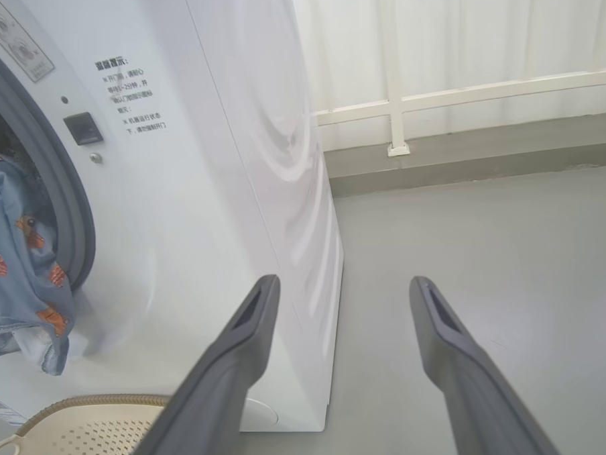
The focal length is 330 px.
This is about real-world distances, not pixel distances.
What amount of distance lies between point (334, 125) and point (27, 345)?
3.529ft

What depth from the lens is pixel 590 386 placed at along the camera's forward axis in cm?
41.9

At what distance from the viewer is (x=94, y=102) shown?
0.776ft

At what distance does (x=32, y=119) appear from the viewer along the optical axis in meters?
0.274

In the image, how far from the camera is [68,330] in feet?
1.164

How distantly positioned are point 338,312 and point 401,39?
859mm

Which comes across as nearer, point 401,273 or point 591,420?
point 591,420

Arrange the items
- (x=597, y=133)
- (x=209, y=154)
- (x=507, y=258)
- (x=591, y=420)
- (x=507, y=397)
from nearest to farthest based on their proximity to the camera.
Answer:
(x=507, y=397), (x=209, y=154), (x=591, y=420), (x=507, y=258), (x=597, y=133)

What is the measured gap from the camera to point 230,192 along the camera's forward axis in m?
0.270

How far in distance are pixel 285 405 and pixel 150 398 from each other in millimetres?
182

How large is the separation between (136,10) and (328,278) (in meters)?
0.481

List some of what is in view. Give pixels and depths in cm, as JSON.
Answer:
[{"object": "white washing machine", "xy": [208, 192], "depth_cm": 25.8}, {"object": "white railing", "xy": [510, 85], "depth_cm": 100.1}, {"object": "grey gasket", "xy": [64, 192], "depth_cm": 30.4}]

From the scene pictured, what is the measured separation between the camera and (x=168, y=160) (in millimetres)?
249

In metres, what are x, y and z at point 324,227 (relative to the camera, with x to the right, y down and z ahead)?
(0.040, -0.001, 0.622)

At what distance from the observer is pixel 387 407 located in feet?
1.572

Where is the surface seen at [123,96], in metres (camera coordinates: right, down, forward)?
(-0.117, -0.084, 0.231)

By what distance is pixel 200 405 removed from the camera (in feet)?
0.206

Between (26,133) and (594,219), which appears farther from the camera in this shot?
(594,219)
